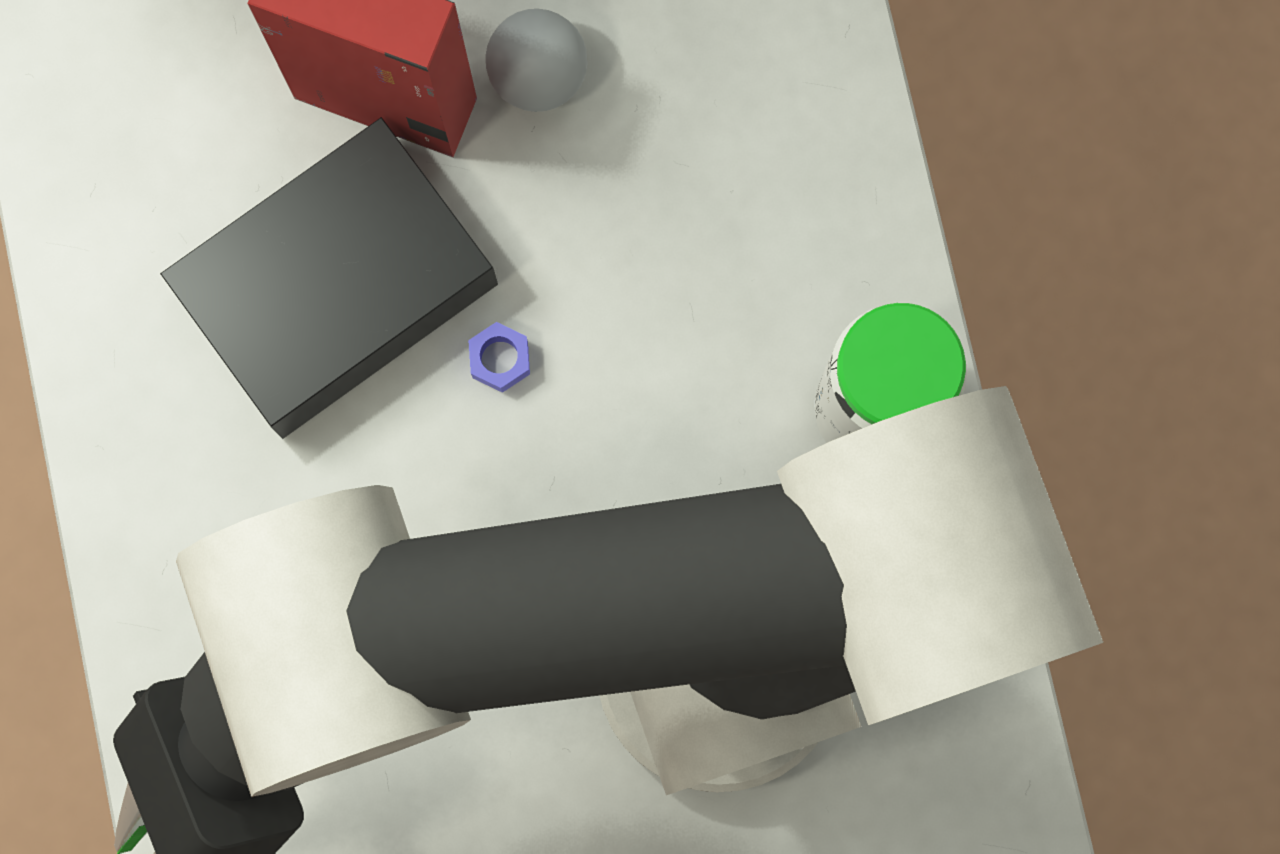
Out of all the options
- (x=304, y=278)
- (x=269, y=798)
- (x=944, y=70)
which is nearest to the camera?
(x=269, y=798)

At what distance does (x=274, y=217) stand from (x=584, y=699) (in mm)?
312

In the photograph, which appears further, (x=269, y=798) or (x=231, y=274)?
(x=231, y=274)

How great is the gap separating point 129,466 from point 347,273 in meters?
0.166

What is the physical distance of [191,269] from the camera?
4.435ft

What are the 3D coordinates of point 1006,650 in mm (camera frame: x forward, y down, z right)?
(956, 86, 140)

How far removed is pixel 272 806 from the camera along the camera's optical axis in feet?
3.842

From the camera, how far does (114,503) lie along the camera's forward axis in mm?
1380

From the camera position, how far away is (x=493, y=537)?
1.054m

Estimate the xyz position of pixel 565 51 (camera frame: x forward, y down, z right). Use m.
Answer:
(1.365, -0.205, -0.041)

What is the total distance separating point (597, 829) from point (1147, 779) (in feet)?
2.938

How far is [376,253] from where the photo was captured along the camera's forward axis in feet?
4.440

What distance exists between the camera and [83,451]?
1384 mm

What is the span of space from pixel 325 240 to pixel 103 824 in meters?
0.923

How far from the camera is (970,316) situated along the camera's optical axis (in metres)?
2.180

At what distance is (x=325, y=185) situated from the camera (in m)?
1.359

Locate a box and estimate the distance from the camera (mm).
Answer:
[376,63], 1264 mm

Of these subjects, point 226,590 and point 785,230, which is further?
point 785,230
